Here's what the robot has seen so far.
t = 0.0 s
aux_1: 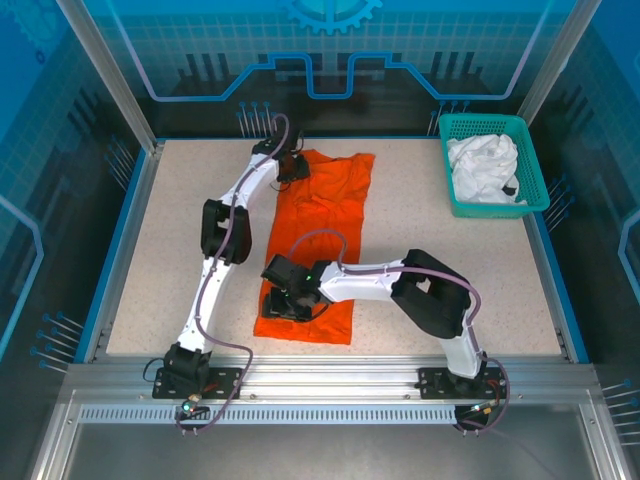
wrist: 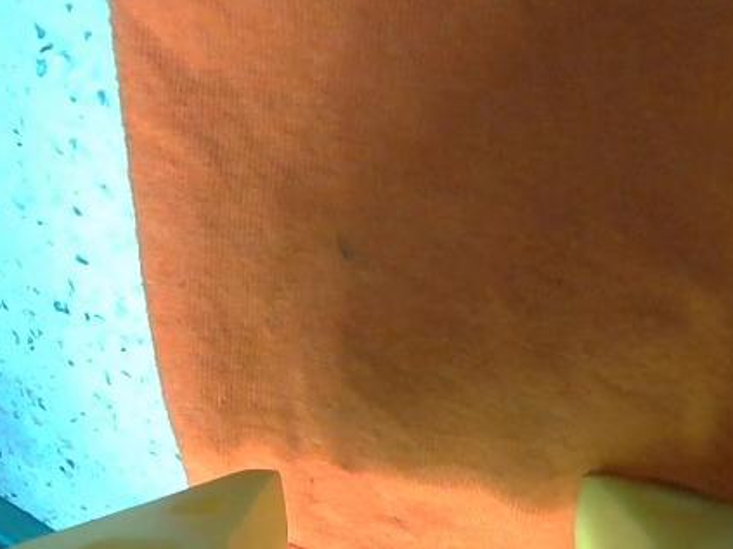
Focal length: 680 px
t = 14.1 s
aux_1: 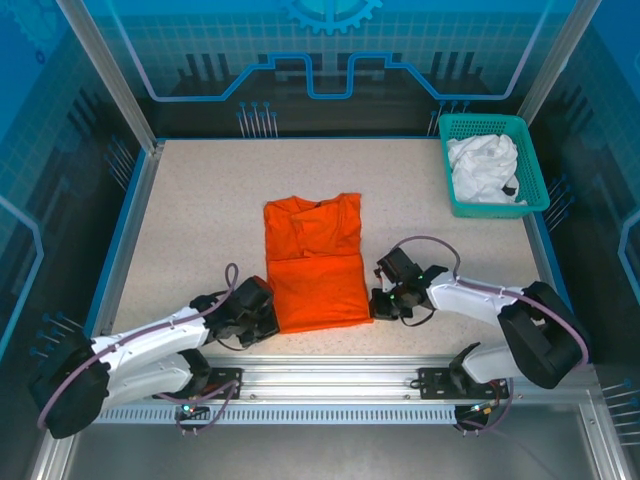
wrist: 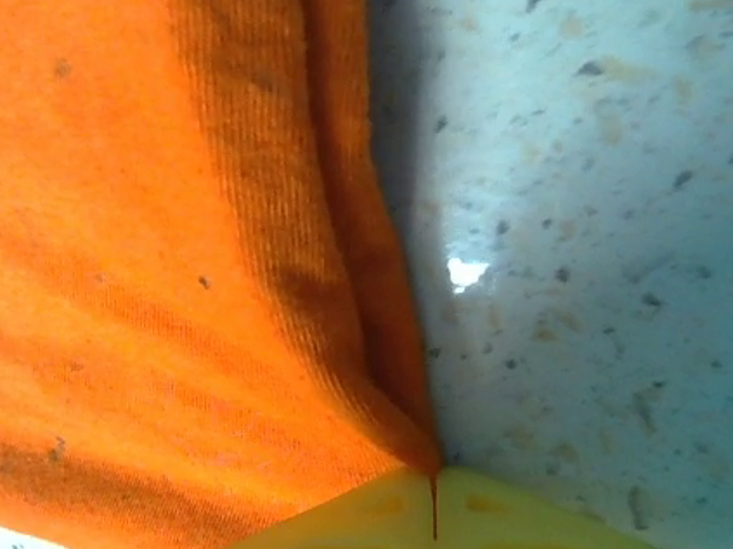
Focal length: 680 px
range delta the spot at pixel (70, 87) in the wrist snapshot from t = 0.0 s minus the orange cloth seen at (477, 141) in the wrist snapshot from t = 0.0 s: 0.037 m.
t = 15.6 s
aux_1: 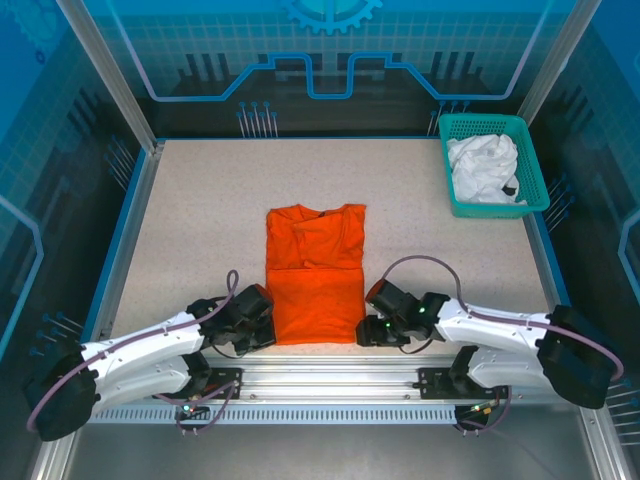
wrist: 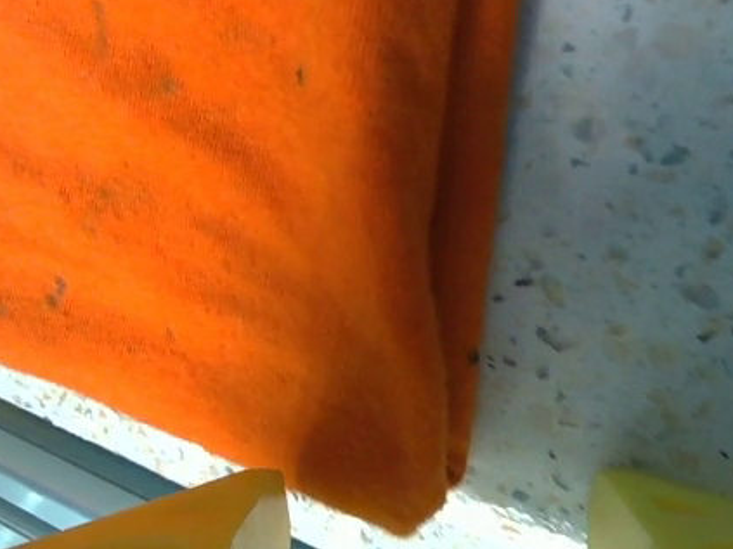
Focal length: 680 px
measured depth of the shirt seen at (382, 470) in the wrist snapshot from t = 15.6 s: 0.101 m.
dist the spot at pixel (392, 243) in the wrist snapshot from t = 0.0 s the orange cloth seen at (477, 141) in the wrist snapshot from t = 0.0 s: 0.018 m.
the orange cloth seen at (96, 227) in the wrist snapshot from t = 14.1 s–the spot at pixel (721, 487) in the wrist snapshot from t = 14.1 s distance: 0.089 m.
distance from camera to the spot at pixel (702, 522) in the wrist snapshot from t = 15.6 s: 0.071 m.
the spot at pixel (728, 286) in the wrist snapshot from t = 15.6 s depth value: 0.075 m.
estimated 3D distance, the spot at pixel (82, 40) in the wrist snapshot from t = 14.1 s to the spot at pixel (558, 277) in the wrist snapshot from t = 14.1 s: 0.067 m.
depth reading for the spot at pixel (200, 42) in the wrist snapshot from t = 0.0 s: 0.089 m.
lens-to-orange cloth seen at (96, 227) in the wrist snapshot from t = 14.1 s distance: 0.102 m.
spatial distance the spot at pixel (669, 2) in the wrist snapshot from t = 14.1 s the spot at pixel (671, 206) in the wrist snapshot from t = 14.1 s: 0.019 m.
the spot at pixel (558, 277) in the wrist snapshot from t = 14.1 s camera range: 0.074 m.
